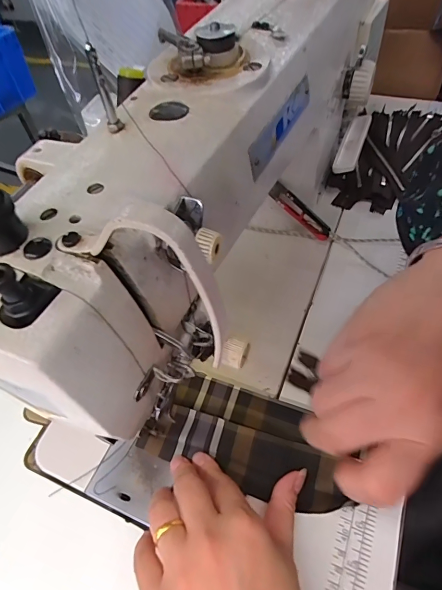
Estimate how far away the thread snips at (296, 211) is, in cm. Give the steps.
Endpoints: (272, 187), (328, 238)
Actual span ≈ 8.2 cm
Apparent span = √((328 - 272)² + (238 - 187)²) = 76 px
Focal length ≈ 380 px
Distance from the camera = focal length × actual span / apparent span = 380 × 8.2 / 76 = 41.0 cm
